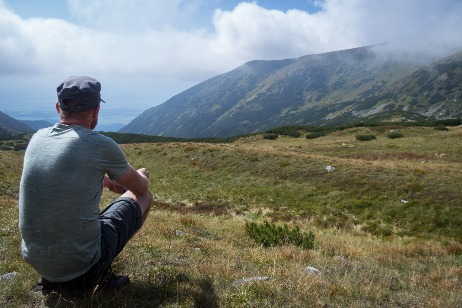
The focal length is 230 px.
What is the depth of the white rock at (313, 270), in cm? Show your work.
Opposite edges: (304, 268), (320, 271)
True size: about 29.4 cm
Size in pixels = sqrt((320 - 304)^2 + (271 - 268)^2) = 16 px
Distance from the camera = focal length * true size / size in pixels = 230 * 29.4 / 16 = 422.6 cm
